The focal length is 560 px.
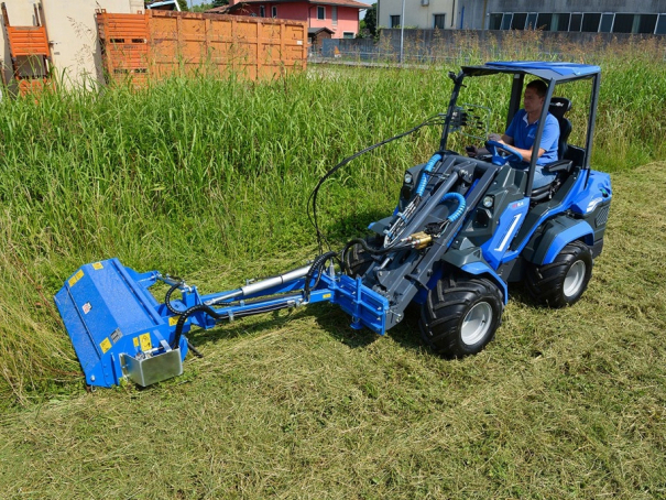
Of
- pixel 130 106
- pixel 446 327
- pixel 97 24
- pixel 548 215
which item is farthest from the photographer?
pixel 97 24

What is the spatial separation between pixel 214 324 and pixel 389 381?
1.16m

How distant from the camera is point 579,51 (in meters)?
10.0

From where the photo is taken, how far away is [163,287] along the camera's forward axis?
4.68 metres

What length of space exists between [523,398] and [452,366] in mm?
474

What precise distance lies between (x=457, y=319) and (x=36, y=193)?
3.73 meters

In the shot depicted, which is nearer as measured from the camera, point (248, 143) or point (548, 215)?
point (548, 215)

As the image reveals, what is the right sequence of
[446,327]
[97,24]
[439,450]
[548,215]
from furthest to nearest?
[97,24], [548,215], [446,327], [439,450]

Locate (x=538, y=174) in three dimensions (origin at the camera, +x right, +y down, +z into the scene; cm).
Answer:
(158, -58, 429)

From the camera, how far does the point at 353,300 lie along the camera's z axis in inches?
143

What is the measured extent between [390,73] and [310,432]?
18.4ft

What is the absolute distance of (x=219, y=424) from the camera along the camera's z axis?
3.12 m

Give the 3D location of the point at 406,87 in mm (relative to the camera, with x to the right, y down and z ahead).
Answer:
(966, -2127, 7301)

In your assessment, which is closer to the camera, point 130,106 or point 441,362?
point 441,362

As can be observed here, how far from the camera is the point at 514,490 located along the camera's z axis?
2.78m

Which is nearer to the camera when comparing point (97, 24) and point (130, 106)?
point (130, 106)

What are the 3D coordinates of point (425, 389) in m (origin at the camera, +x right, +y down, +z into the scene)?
(0.57, 0.86, 3.46)

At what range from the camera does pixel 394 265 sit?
12.5ft

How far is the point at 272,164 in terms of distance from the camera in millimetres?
5742

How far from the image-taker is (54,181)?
4738 mm

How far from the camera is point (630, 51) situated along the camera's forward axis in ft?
33.7

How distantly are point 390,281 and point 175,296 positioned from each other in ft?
6.31

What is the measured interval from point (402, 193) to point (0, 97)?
151 inches
